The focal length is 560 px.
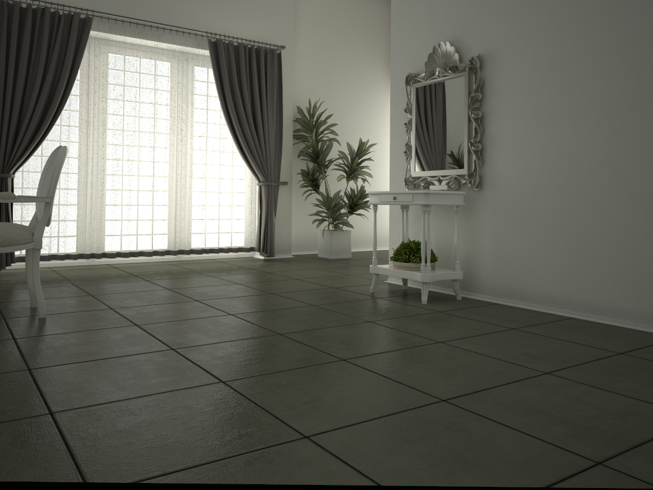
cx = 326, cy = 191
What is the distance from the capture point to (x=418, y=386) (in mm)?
2190

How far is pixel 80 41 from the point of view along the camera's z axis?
5692 millimetres

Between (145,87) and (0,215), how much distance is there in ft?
6.46

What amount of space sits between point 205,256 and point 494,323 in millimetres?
4325

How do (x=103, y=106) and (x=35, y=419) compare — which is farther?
(x=103, y=106)

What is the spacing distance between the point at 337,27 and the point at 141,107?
326cm

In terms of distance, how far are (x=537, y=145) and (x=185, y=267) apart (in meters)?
3.84

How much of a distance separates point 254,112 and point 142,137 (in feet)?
4.51

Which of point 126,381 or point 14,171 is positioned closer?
point 126,381

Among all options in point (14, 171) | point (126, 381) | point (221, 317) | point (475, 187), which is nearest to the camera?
point (126, 381)

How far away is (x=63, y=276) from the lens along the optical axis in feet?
17.1

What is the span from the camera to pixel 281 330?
3126 mm

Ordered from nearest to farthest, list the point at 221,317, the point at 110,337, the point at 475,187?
the point at 110,337
the point at 221,317
the point at 475,187

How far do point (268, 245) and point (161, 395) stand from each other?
4662 millimetres

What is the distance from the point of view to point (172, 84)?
20.9 feet

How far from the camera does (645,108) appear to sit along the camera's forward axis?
3250mm

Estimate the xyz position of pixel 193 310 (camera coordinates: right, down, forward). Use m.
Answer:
(-0.87, 0.77, 3.67)

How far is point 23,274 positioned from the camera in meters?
5.37

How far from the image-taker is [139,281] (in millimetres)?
4980

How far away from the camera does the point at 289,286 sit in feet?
15.7

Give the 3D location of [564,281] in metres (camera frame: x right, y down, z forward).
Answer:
(1.54, 0.58, 3.65)

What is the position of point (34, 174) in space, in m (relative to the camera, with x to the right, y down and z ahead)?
(-2.91, -0.17, 5.62)

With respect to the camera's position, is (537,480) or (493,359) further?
(493,359)
